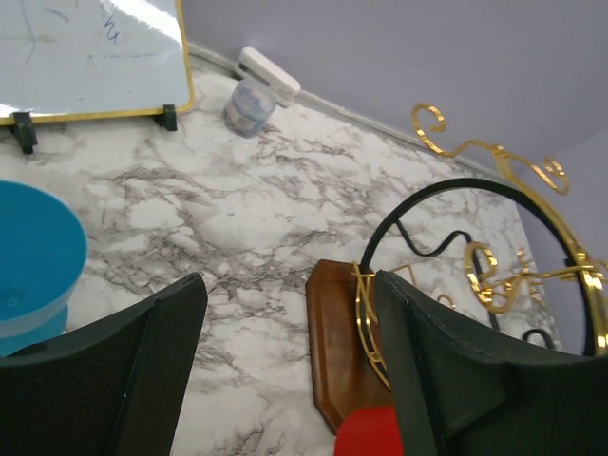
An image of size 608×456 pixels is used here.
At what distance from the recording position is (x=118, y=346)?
3.14 inches

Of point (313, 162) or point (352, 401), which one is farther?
point (313, 162)

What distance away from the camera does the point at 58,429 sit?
6.2 cm

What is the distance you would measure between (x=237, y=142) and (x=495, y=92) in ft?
1.64

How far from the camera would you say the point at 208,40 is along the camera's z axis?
1.806 ft

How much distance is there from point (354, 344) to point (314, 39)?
17.59 inches

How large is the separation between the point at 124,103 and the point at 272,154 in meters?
0.21

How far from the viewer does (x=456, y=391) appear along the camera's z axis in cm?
7.1

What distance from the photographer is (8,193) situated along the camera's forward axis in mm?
213

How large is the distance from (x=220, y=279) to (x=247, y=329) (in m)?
0.06

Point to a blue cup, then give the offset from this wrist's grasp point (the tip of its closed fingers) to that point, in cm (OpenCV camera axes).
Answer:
[28, 266], offset (-19.5, 0.6, 11.9)

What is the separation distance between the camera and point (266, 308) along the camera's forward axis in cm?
44.9

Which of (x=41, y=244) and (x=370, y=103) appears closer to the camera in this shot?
(x=41, y=244)

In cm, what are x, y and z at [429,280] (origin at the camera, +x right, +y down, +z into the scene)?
(20.8, 8.1, 63.3)

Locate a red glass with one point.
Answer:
(370, 432)

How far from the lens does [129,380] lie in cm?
8.4

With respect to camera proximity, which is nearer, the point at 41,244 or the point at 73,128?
the point at 41,244

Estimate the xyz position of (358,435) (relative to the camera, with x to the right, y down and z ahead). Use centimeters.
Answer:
(4.0, 16.0, 29.3)

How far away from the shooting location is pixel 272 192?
1.710 feet
